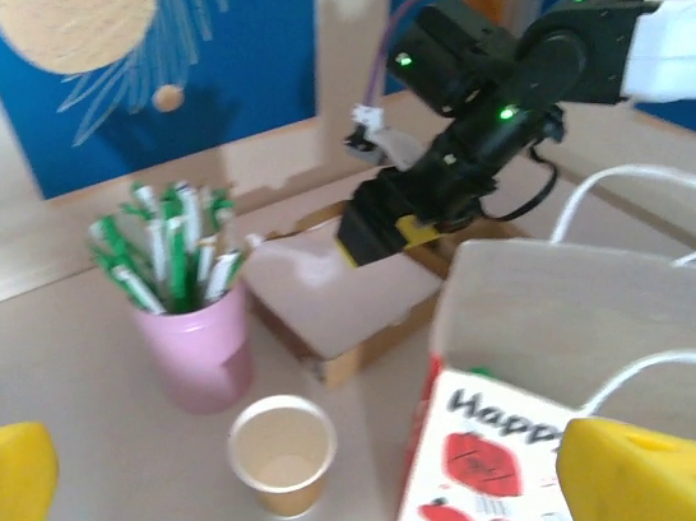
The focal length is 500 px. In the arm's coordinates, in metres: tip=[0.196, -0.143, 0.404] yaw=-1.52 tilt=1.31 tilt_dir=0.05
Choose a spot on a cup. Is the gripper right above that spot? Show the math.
Cup: at (282, 452)
Where the gripper would land: below the image
Offset right in the image: about -0.033 m
Offset up in the image: about 0.205 m
Image right, in the arm's axes = (cos(yaw), sin(yaw)) = (cos(-1.52), sin(-1.52)) = (0.051, -0.999)
Image up, in the arm's axes = (-sin(yaw), cos(yaw)) = (0.999, 0.051)
Move = offset right * image right + offset up * image up = -0.033 * (0.051, -0.999) + 0.205 * (0.999, 0.051) = (0.203, 0.043) m
New position = tip + move = (0.196, -0.143) + (0.203, 0.043) = (0.399, -0.100) m
Distance to move = sqrt(0.203^2 + 0.043^2) = 0.208 m
Lined up (within 0.02 m)? 0.208 >= 0.02, so no
